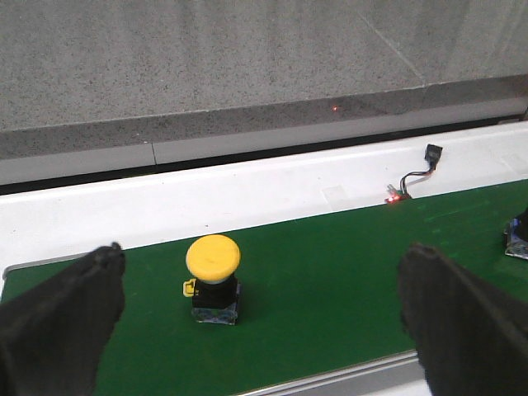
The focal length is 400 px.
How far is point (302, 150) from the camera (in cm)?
60.3
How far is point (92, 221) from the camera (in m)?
0.488
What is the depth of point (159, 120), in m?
0.497
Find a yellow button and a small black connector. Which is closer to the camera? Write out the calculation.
Yellow button: pixel (213, 256), depth ≈ 27.5 cm
Small black connector: pixel (433, 152), depth ≈ 58.7 cm
Compare the depths: 27.5 < 58.7
Closer: yellow button
